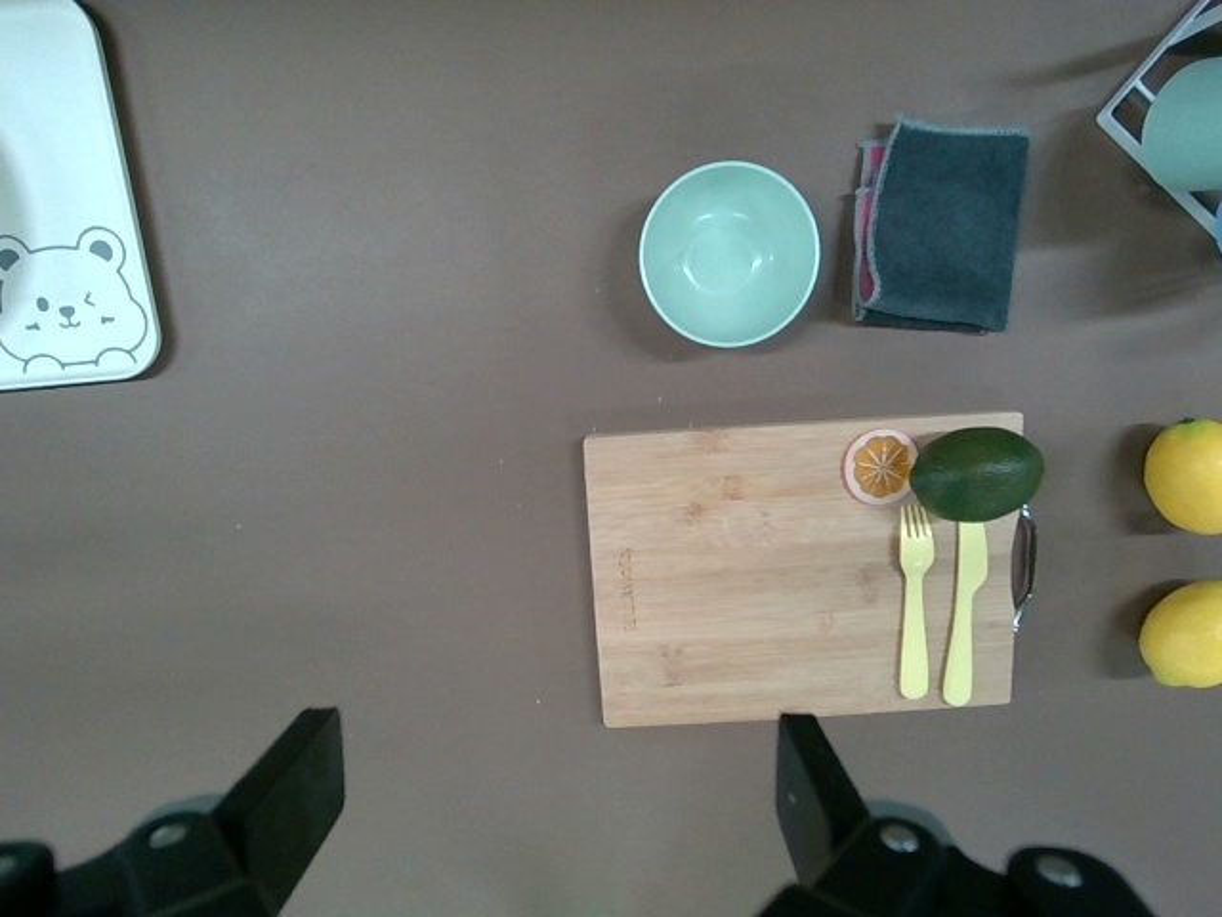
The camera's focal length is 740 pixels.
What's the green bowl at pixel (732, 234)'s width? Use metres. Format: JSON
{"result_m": 0.120}
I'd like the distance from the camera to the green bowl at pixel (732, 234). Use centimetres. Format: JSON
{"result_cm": 52.3}
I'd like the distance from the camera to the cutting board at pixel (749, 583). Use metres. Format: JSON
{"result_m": 0.574}
